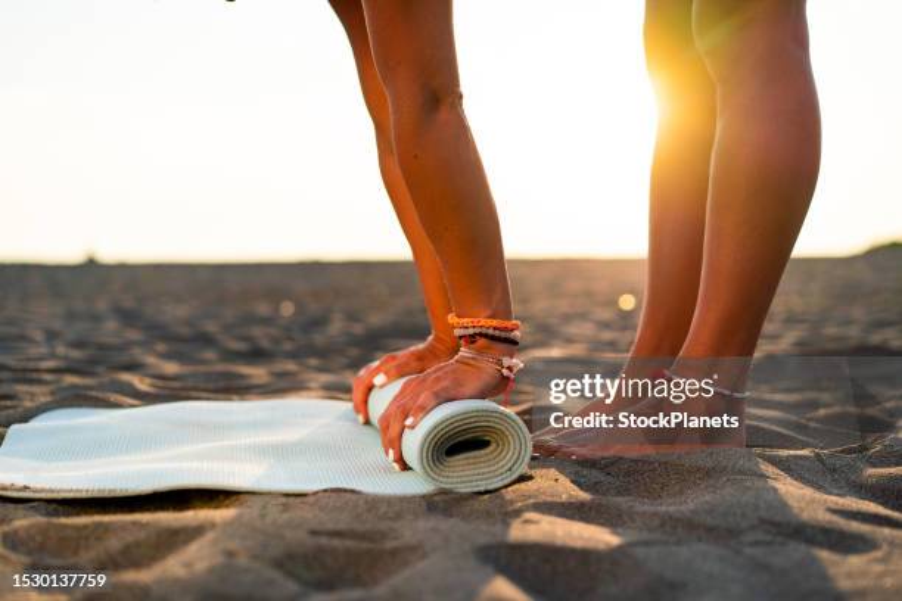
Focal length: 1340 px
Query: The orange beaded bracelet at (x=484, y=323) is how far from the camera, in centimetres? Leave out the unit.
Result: 115.3
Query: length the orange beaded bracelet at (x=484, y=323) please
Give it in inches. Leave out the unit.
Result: 2.4
